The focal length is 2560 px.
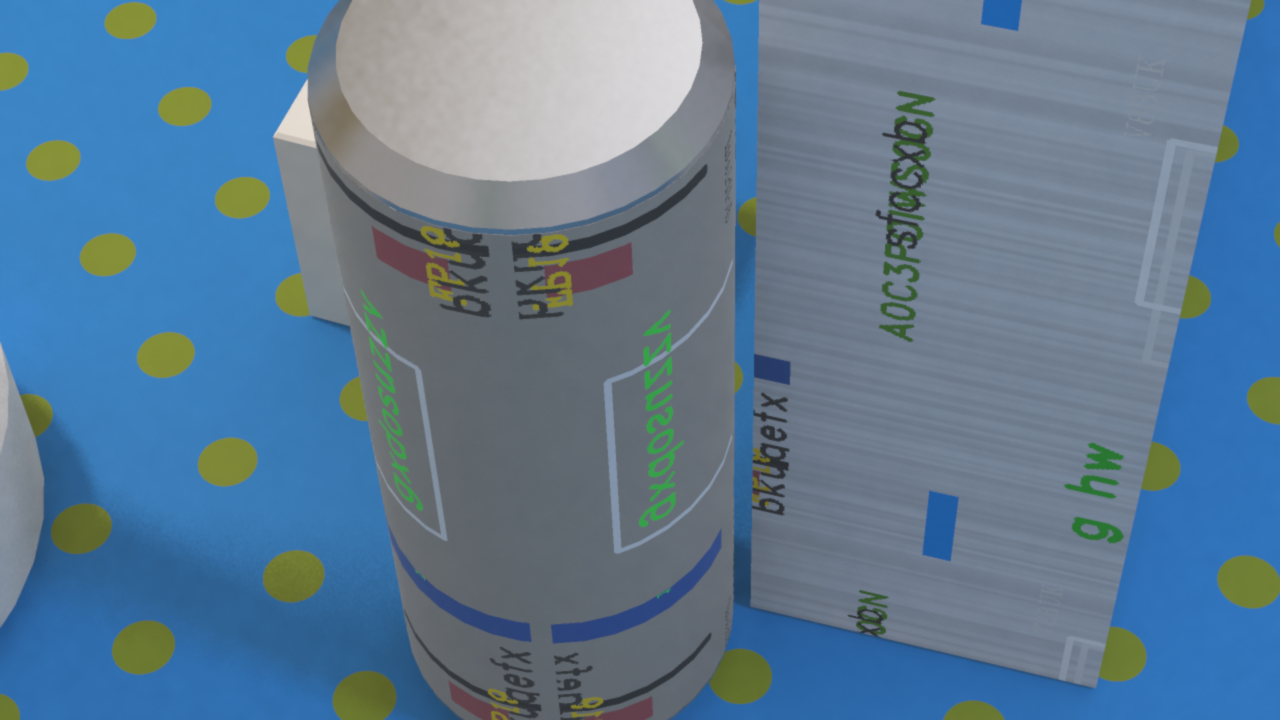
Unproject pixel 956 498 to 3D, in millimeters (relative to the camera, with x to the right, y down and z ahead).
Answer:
(47, 21, 379)

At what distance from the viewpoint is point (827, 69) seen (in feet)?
1.037

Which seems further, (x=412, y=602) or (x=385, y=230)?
(x=412, y=602)

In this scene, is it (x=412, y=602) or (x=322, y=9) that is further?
(x=322, y=9)

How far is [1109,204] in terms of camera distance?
0.320m

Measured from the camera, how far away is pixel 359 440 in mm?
443

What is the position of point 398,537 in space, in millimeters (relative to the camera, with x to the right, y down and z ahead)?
(-35, 26, 376)

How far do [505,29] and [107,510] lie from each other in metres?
0.156

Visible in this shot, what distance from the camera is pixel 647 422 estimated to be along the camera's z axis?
0.338 m

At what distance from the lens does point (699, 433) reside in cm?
35.1

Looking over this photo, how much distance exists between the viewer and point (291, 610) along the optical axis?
0.422m

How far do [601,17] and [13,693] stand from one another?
0.168 metres

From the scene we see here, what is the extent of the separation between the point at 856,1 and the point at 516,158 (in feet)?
0.147

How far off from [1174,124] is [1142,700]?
132 millimetres

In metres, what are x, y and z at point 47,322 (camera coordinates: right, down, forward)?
(-0.107, -0.007, 0.461)

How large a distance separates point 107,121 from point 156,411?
0.072 m

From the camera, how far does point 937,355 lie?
35.4cm

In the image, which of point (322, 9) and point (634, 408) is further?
point (322, 9)

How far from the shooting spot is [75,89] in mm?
496

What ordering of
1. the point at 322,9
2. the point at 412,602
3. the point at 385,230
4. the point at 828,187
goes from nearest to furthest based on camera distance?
1. the point at 385,230
2. the point at 828,187
3. the point at 412,602
4. the point at 322,9

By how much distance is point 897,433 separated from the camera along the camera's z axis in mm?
371

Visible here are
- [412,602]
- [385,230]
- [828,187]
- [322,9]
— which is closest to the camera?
[385,230]

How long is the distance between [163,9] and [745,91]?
11.8 cm
